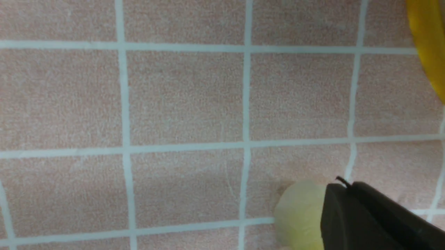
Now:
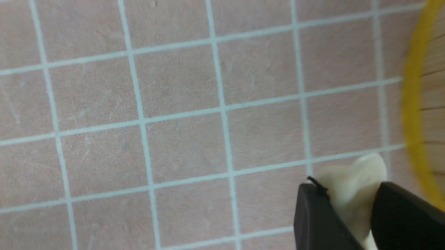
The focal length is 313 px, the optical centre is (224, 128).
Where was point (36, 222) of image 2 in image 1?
out of view
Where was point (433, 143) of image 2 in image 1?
out of view
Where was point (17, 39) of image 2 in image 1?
out of view
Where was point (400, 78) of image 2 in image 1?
out of view
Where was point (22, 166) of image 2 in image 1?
out of view
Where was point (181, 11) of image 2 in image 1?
out of view
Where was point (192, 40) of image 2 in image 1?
out of view
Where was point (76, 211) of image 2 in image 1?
out of view
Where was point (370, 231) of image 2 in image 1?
on the gripper
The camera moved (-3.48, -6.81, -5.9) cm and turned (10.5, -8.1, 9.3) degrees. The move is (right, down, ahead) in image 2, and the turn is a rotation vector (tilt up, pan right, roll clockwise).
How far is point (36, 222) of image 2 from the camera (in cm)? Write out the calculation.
In image 1: out of view, so can't triangulate
Estimated depth ≈ 18.3 cm
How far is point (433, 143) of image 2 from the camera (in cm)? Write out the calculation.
In image 1: out of view, so can't triangulate
Estimated depth ≈ 17.3 cm
